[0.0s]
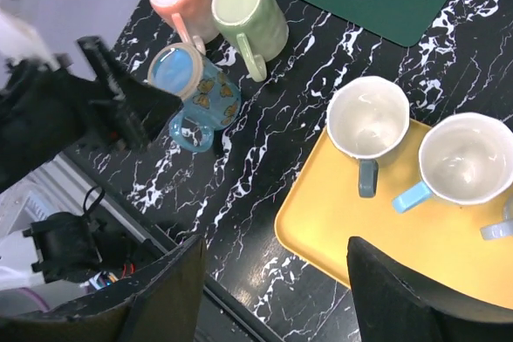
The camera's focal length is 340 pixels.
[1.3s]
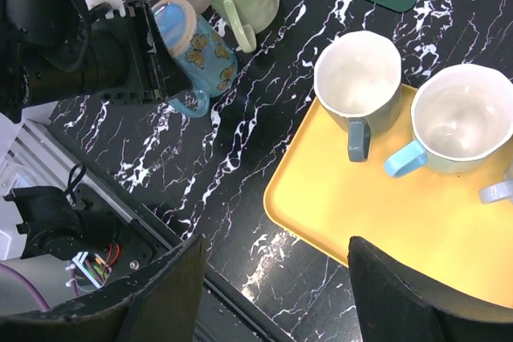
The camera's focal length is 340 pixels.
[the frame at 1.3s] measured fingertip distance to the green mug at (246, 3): 39.7 cm.
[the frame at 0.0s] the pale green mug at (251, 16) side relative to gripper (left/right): Left.
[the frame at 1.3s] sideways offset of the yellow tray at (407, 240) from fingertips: 14.8 cm right.
